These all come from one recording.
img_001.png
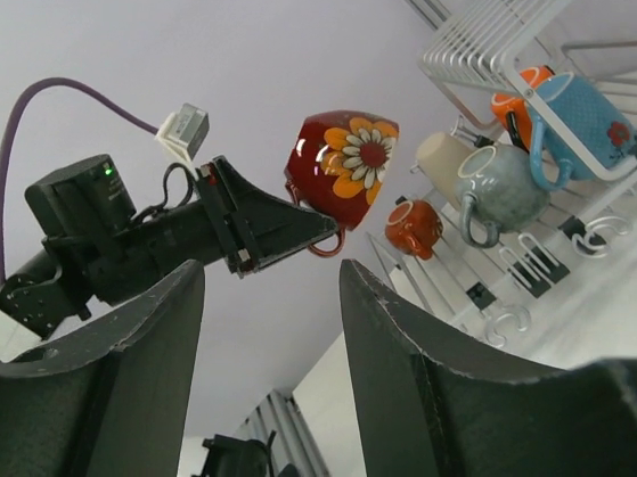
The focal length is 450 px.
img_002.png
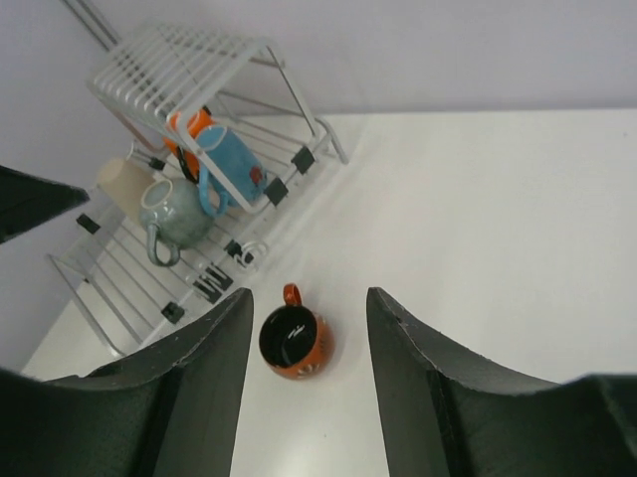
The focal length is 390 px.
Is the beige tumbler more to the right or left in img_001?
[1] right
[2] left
[1]
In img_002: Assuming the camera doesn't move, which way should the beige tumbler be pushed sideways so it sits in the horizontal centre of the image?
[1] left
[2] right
[2]
